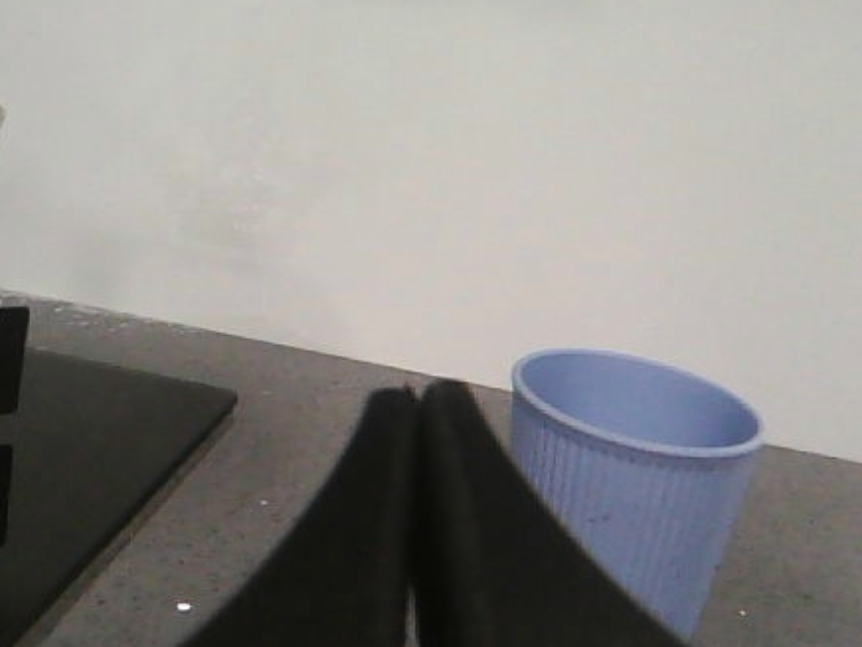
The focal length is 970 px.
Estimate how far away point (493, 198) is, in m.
0.584
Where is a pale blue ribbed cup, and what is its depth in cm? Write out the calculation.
Pixel: (633, 446)
Edge pixels: (510, 440), (733, 522)
Span in the image = √((733 − 510)² + (522 − 440)²) = 238 px
Actual span ≈ 7.0 cm
Distance from the camera = focal length × actual span / span in the image = 970 × 7.0 / 238 = 28.5 cm
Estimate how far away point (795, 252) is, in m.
0.564
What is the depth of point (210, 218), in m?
0.612
